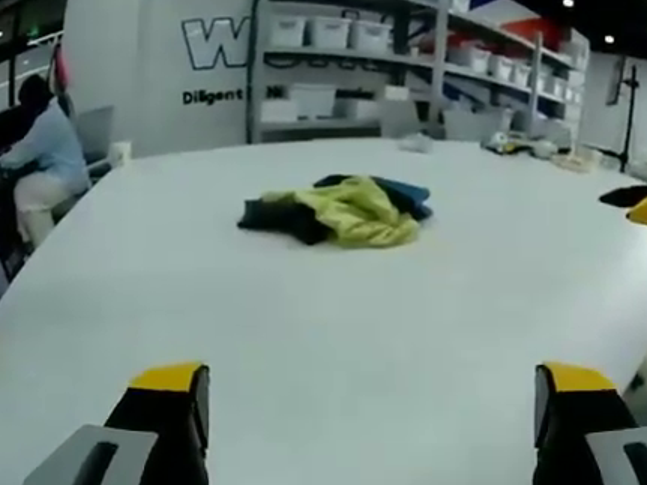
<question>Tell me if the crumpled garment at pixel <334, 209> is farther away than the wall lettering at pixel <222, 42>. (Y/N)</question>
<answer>N</answer>
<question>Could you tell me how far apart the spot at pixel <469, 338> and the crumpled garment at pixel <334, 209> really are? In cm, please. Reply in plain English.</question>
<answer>Between the spot at pixel <469, 338> and the crumpled garment at pixel <334, 209>, the distance is 25.4 cm.</answer>
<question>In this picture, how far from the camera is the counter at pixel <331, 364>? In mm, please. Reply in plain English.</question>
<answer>From the lens, the counter at pixel <331, 364> is about 253 mm away.</answer>
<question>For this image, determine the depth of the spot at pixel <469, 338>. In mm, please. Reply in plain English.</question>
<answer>Seen from the camera, the spot at pixel <469, 338> lies at a depth of 270 mm.</answer>
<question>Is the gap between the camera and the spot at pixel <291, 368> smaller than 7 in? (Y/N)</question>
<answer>N</answer>
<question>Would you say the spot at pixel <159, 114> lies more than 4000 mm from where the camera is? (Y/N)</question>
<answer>N</answer>
